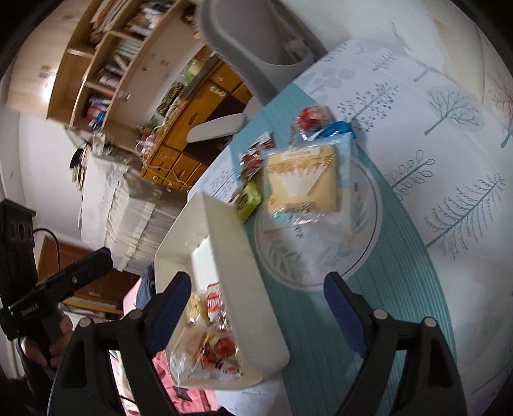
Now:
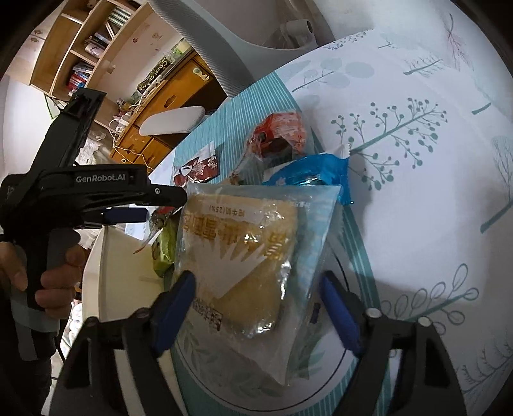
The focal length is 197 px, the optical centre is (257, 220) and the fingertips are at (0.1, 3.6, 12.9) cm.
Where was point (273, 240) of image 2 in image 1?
[328, 158]
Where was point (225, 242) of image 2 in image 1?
[301, 169]
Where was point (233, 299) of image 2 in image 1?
[313, 192]
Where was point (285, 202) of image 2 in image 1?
[327, 143]
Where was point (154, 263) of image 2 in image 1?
[239, 213]
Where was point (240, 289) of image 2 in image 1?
[316, 186]
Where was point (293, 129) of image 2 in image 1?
[319, 113]
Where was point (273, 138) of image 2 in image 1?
[310, 119]
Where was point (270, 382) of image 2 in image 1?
[343, 245]
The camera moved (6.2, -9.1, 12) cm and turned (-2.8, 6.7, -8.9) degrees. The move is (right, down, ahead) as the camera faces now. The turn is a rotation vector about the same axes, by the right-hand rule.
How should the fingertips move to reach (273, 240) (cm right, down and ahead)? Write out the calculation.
In image 1: (328, 158)
Lens distortion: too large to triangulate
Depth by eye ≈ 11.7 cm
Right of the camera = (x - centre x) · depth / focal length = (273 - 257) · 11.7 / 197 = 1.0 cm
Down from the camera = (y - centre y) · depth / focal length = (240 - 220) · 11.7 / 197 = 1.2 cm
From the fingertips = (right, down, depth) - fingertips = (1.0, 1.2, 11.7) - (0.1, 3.6, 12.9) = (0.9, -2.4, -1.2) cm
Between the fingers? no
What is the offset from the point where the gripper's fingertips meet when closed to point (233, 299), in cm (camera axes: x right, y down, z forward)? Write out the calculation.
In image 1: (313, 192)
Lens distortion: small
Without the rotation = (313, 192) rotated by (2.8, -6.7, 8.9) degrees = (293, 190)
Disparity in y = 190 - 299 = -109 px
Pixels from centre = 190 - 220 = -30 px
Depth = (focal length · move down - pixels from centre · move ahead) / disparity = (197 · (-9.1) - (-30) · 12) / (-109) = (-1792.7 - (-360)) / (-109) = -1432.7 / (-109) = 13.1 cm
Right of the camera ≈ -1.7 cm
Down from the camera ≈ 5.6 cm
From the fingertips = (right, down, depth) - fingertips = (-1.7, 5.6, 13.1) - (0.1, 3.6, 12.9) = (-1.8, 2.0, 0.2) cm
Between the fingers? no
